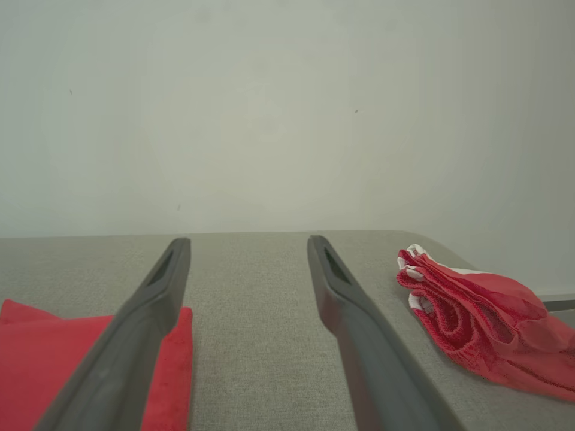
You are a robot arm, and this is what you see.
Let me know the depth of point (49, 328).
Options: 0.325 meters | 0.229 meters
0.229 meters
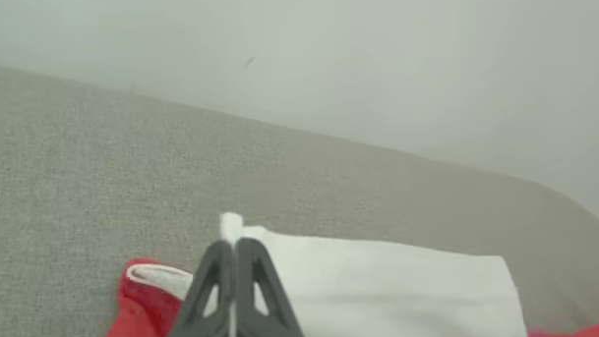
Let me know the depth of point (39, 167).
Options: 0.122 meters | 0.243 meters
0.243 meters
